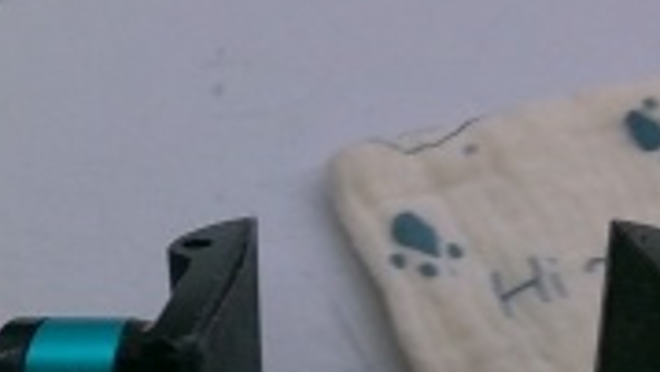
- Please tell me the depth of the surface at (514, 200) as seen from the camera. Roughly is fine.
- It's 16cm away.
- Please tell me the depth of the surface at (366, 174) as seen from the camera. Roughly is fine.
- It's 16cm away.
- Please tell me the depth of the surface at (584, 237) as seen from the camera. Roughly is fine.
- It's 16cm away.
